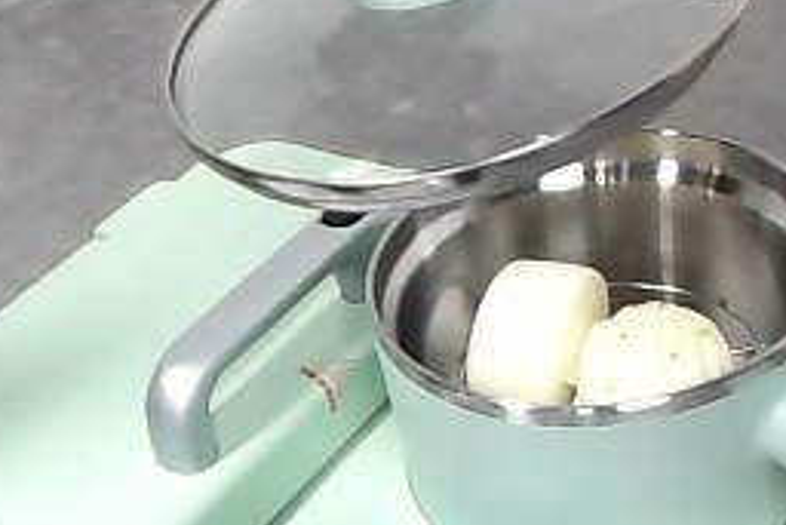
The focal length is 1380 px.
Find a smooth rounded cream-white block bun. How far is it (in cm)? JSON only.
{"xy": [538, 308], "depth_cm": 47.3}
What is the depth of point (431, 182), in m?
0.40
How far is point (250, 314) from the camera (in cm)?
50.7
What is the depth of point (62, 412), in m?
0.54
